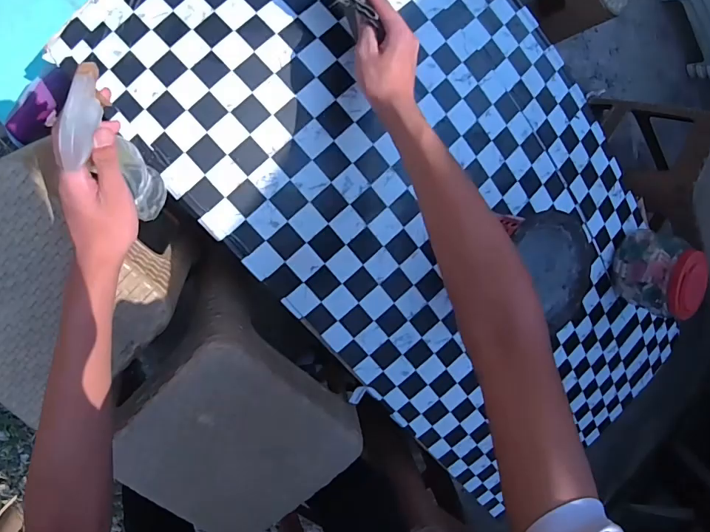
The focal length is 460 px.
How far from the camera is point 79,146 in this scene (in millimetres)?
292

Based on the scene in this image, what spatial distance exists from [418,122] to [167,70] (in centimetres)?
31.0

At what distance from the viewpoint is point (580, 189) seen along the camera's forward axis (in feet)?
2.325

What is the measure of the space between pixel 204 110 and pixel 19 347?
375mm

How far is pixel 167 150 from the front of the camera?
51.0cm

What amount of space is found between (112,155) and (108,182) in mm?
23

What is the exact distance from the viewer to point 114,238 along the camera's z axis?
0.337 m

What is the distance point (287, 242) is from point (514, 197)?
1.169 feet

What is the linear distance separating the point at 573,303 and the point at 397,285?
253 millimetres

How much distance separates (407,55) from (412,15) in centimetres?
16.7

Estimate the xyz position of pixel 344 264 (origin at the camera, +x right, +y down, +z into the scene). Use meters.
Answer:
(-0.014, -0.002, 0.613)

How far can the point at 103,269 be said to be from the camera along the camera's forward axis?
33.1 centimetres

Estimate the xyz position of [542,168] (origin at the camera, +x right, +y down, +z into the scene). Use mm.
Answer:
(306, -145, 675)

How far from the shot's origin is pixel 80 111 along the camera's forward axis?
0.290m

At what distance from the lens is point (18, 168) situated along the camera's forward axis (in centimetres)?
38.1

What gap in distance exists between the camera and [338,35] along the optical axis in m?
0.539

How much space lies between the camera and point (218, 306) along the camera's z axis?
1.968 ft

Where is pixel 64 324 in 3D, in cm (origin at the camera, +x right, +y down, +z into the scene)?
(-23.4, 5.3, 31.6)
